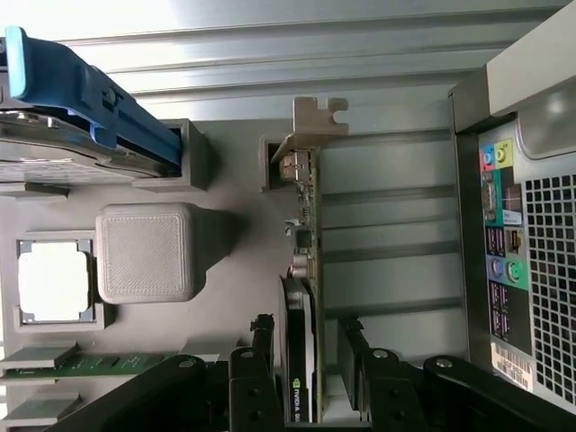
Input: How far off is the spot at pixel (124, 213) from whoever took this picture?
A) 3.9 inches B) 2.0 inches C) 7.8 inches
Output: A) 3.9 inches
Input: What's the distance from my viewpoint to the grey printed holder tray at pixel (235, 242)?
A) 2.6 inches B) 5.0 inches C) 9.5 inches
Output: C) 9.5 inches
Input: Range to the silver metal bracket at pixel (317, 118)?
A) 4.7 inches B) 1.3 inches C) 9.1 inches D) 2.5 inches
Output: A) 4.7 inches
Input: i need the depth for the spot at pixel (470, 331)
A) 2.6 inches B) 9.1 inches C) 4.9 inches D) 17.1 inches
Output: B) 9.1 inches
Input: Depth estimate for the spot at pixel (258, 88), please.
A) 9.6 inches B) 20.6 inches C) 6.6 inches D) 14.1 inches
Output: A) 9.6 inches
Input: What depth would a depth sensor at the camera report for the spot at pixel (293, 403)?
A) 45.5 inches B) 23.9 inches C) 6.6 inches D) 12.5 inches
Output: C) 6.6 inches
Input: Let me know the depth of the spot at pixel (143, 389).
A) 4.9 inches B) 3.4 inches C) 7.2 inches
Output: B) 3.4 inches
Input: Tell me how far into the scene the spot at pixel (470, 364) sits, measured from the camera.
A) 2.3 inches B) 1.4 inches C) 0.8 inches D) 3.9 inches
Output: D) 3.9 inches
